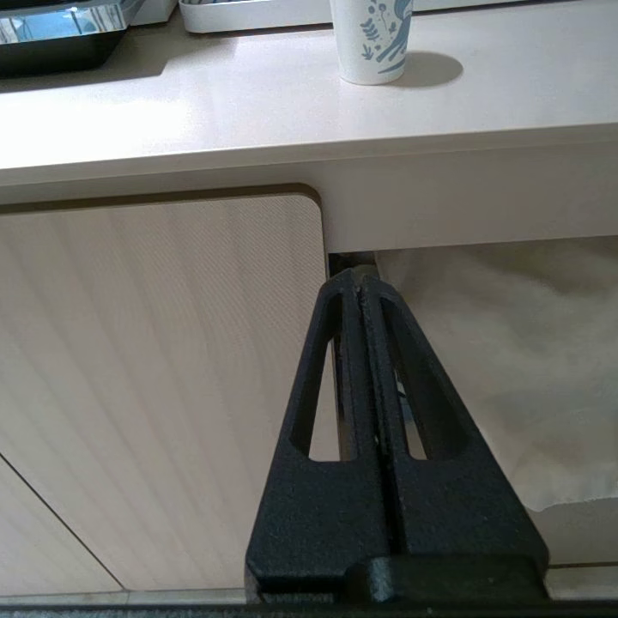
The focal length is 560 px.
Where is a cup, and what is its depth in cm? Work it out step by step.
Location: (360, 31)
Edges: (336, 42), (407, 42)
Size in pixels = 407 - 336 = 71 px
Actual size: about 5.4 cm
Distance from the camera = focal length * actual size / size in pixels = 560 * 5.4 / 71 = 42.6 cm
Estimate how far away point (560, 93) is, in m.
0.416
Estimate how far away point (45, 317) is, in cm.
49.6
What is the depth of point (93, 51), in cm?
49.6
